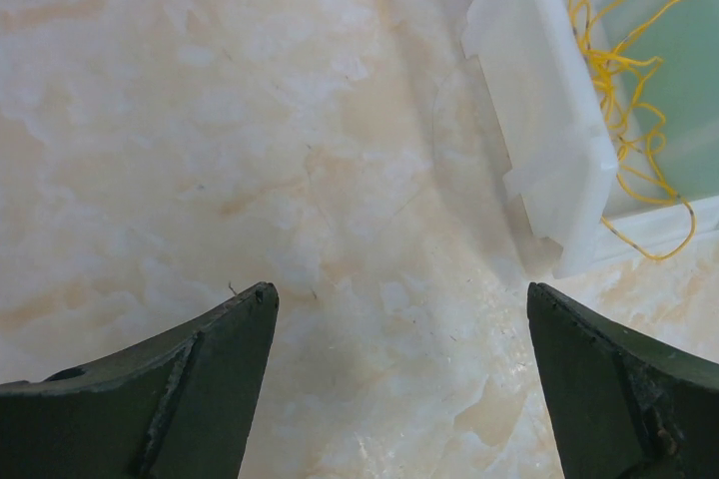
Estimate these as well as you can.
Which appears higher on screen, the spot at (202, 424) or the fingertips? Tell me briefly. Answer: The fingertips are higher in the picture.
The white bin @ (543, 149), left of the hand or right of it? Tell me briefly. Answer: Right, as far as I can tell.
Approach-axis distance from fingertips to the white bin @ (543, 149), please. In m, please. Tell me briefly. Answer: Approx. 0.086 metres.
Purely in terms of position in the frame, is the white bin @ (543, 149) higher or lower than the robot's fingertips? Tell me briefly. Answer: In the frame, the white bin @ (543, 149) appears higher than the robot's fingertips.
